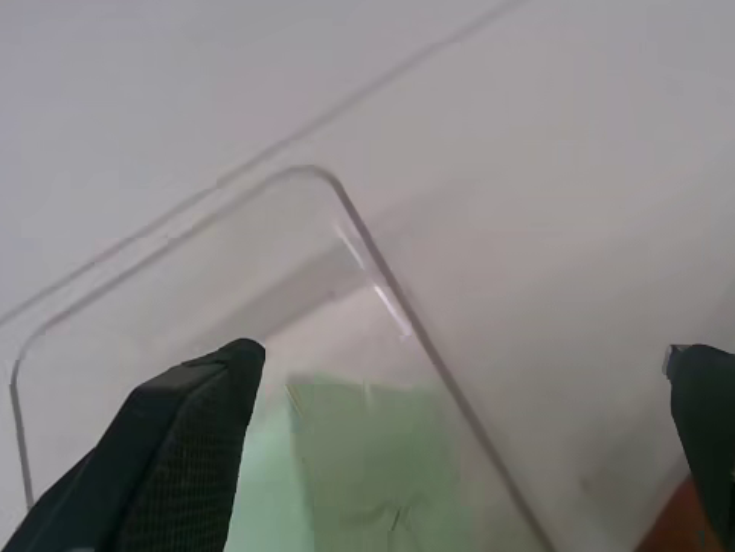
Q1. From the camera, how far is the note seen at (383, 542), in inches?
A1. 6.2 inches

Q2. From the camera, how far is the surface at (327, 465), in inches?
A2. 6.8 inches

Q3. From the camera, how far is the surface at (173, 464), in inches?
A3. 2.7 inches

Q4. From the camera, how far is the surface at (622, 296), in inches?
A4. 6.7 inches

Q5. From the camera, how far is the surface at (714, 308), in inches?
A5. 6.2 inches

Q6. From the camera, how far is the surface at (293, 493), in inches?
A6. 6.4 inches

